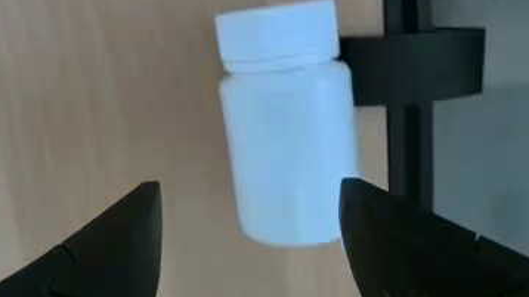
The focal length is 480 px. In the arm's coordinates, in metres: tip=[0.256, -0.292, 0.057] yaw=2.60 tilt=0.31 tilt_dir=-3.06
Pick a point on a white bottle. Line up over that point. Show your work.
White bottle: pixel (285, 96)
Going straight down, the gripper lands at: (191, 138)
Offset right in the picture: about 0.019 m
Offset up in the picture: about 0.019 m
Picture right, in the arm's axes = (cos(yaw), sin(yaw)) = (cos(2.60), sin(2.60)) = (-0.857, 0.516)
Picture up, in the arm's axes = (-sin(yaw), cos(yaw)) = (-0.516, -0.857)
Move = offset right * picture right + offset up * picture up = 0.019 * (-0.857, 0.516) + 0.019 * (-0.516, -0.857) = (-0.026, -0.006) m
New position = tip + move = (0.256, -0.292) + (-0.026, -0.006) = (0.230, -0.298) m
Length of the move = sqrt((-0.026)^2 + (-0.006)^2) = 0.027 m
Already lined up (within 0.02 m)? 0.027 >= 0.02, so no
